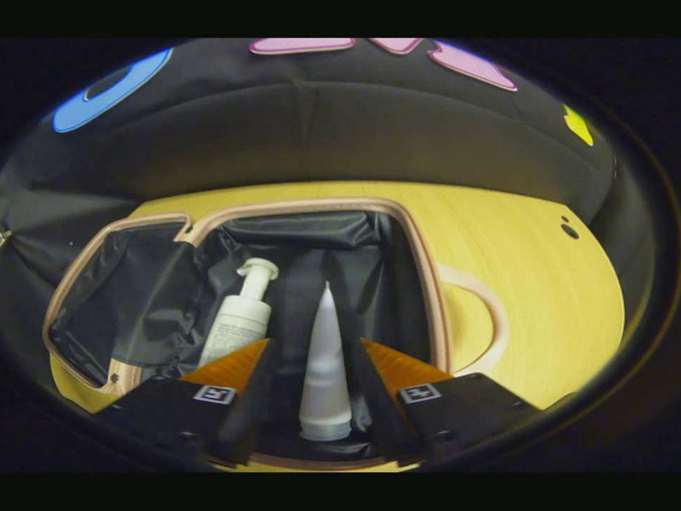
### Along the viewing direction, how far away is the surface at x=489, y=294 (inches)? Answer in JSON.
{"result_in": 8.7}

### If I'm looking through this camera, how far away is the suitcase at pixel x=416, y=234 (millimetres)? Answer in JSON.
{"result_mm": 204}

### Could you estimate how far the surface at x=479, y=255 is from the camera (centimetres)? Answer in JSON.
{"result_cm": 26.4}

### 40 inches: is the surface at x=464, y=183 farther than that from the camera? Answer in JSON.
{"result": false}

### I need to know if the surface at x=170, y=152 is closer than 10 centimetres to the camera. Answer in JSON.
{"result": false}

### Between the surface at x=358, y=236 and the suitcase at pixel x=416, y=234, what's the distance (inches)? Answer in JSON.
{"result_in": 2.8}

